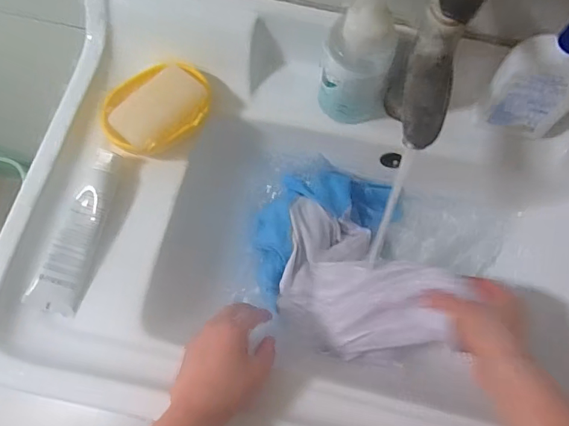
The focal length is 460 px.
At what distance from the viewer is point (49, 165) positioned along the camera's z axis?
1.654 feet

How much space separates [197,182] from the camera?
0.55 m

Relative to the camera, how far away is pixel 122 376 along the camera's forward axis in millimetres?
486

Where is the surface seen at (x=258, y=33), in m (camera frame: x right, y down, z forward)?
(-0.030, -0.210, 0.535)

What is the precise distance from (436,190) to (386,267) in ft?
0.55

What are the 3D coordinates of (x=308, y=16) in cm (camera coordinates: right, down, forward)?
(3.0, -24.4, 56.6)

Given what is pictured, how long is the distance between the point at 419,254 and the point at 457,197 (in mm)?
94

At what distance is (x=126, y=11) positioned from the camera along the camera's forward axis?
547 mm

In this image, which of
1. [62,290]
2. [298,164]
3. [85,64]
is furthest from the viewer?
[298,164]

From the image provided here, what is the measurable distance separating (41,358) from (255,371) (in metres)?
0.23

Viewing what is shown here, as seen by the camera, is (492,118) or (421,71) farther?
(492,118)

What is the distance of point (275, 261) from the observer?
0.56 meters

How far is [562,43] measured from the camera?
0.43 meters

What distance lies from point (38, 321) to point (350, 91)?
410 mm

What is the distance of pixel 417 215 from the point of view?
0.64 meters

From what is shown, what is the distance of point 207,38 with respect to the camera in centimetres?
58.8

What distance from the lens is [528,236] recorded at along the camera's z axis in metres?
0.58

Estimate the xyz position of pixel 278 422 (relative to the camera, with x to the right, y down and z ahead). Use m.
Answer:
(-0.005, 0.199, 0.435)

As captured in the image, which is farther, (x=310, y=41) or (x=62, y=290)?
(x=310, y=41)

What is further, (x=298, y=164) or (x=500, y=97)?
(x=298, y=164)

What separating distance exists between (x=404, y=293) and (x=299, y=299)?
124mm

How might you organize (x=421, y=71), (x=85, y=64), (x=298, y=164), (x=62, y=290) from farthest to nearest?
(x=298, y=164), (x=85, y=64), (x=62, y=290), (x=421, y=71)

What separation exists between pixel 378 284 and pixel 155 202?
27.3 cm
